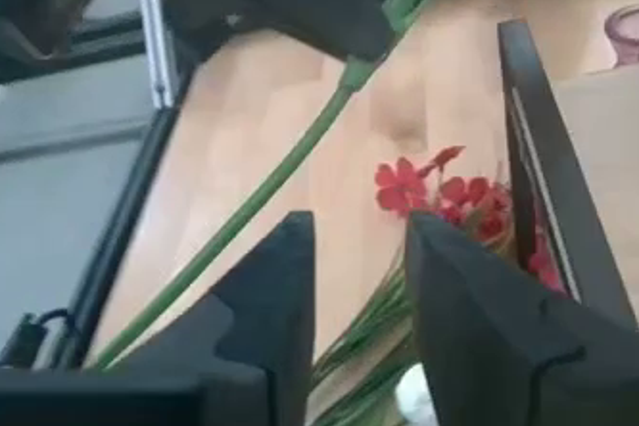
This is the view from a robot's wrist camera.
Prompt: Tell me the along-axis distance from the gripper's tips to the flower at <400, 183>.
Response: The flower at <400, 183>: 28.7 cm.

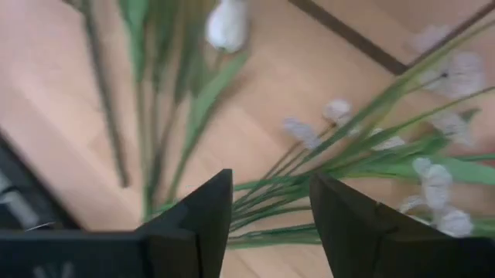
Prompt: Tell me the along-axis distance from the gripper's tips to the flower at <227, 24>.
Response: The flower at <227, 24>: 12.1 cm.

